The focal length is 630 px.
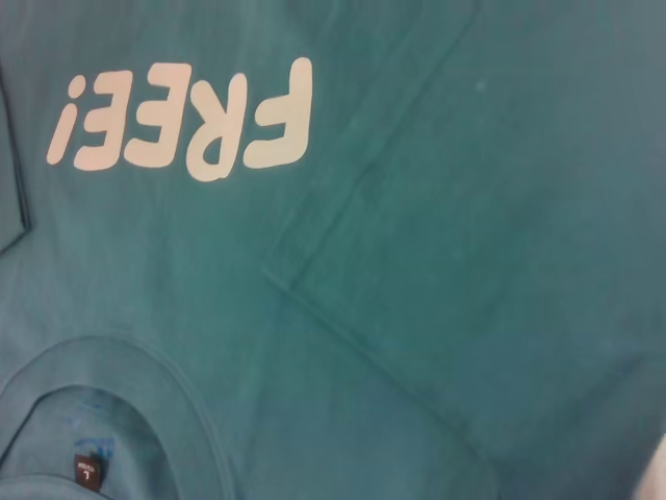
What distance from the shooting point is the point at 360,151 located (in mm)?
260

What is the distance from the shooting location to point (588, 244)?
0.210 meters

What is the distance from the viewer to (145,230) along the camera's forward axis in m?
0.313

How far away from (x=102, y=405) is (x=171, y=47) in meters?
0.184

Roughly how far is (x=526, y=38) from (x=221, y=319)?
16.9 cm

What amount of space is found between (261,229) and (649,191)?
15.3 cm

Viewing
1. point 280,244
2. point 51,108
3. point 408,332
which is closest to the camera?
point 408,332

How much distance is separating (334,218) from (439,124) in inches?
2.21

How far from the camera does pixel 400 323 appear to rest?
0.777 ft

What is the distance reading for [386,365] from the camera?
23.6 centimetres

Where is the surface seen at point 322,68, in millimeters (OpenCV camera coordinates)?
(-8, -81, 278)

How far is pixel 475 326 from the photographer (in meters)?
0.223

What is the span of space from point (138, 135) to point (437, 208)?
0.571 ft

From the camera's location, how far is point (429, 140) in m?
0.246

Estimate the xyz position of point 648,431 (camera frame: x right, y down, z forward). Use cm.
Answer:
(9.3, 5.4, 19.1)

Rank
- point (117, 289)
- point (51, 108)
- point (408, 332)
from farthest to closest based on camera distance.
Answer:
point (51, 108), point (117, 289), point (408, 332)

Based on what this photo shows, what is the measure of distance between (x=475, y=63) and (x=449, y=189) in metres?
0.050

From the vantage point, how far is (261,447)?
0.256 m

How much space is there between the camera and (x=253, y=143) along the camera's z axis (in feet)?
0.950

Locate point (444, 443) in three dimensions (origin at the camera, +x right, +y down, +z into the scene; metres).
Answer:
(0.037, 0.066, 0.220)

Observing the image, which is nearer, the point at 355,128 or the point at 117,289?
the point at 355,128

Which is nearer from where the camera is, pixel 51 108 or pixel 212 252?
pixel 212 252
